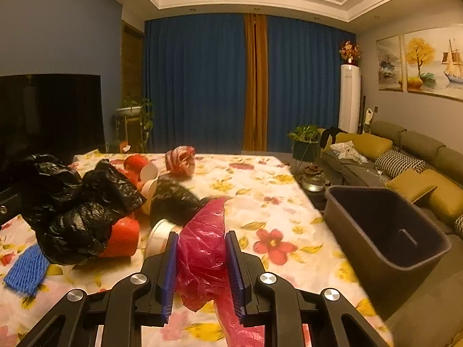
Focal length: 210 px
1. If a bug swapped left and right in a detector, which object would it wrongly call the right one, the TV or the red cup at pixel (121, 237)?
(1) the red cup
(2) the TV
(2) the TV
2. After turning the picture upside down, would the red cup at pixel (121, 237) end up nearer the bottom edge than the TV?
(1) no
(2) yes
(1) no
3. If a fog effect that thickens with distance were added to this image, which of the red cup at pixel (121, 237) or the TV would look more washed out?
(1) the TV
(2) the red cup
(1) the TV
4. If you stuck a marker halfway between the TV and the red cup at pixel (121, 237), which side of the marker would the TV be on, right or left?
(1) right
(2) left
(2) left
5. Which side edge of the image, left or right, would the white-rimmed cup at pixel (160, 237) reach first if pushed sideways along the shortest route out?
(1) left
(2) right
(1) left
